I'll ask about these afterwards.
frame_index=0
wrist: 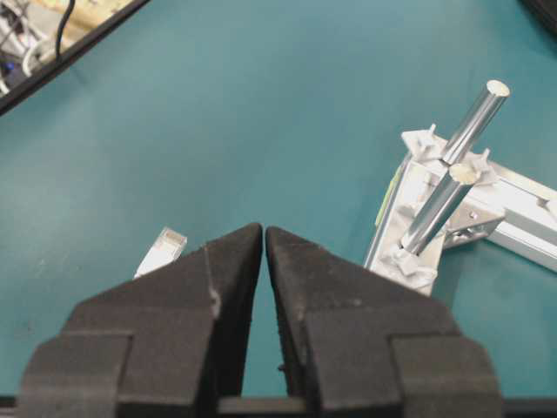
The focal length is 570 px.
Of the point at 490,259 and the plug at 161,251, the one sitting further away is the point at 490,259.
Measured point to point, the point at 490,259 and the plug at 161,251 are 18 cm apart.
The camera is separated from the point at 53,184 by 28 cm.
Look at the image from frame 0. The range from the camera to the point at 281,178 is 32 cm.
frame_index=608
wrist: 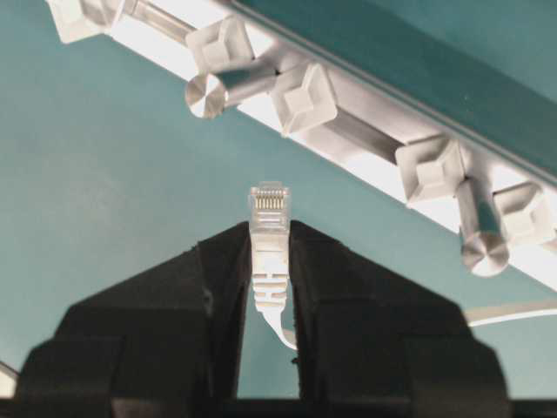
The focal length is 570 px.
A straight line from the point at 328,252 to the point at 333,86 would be 9 cm long.
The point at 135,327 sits 8 cm from the camera.
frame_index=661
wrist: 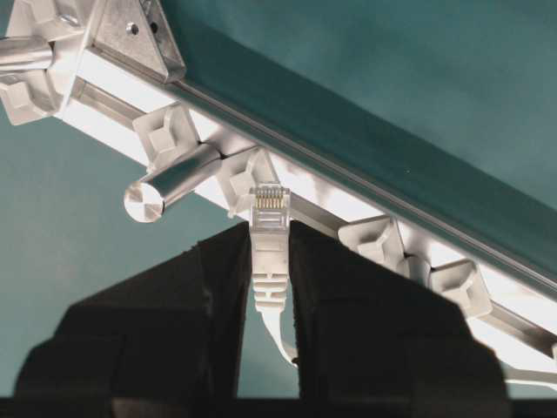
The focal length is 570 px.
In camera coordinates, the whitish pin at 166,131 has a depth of 19 cm.
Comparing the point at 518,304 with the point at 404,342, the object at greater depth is the point at 518,304.
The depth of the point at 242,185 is 19 cm.
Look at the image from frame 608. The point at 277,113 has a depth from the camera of 19 cm.
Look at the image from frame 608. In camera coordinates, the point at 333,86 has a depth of 19 cm.
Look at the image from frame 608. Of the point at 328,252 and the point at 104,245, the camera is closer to the point at 328,252.
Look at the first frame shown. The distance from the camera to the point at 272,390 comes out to 24 cm.
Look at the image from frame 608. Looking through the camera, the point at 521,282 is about 22 cm away.
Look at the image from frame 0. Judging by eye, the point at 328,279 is 10 cm from the camera.
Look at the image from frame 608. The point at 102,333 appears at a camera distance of 8 cm.
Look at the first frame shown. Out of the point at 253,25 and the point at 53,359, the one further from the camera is the point at 253,25.
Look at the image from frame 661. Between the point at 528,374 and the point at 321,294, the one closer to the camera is the point at 321,294.
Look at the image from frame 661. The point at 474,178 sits 21 cm from the camera.
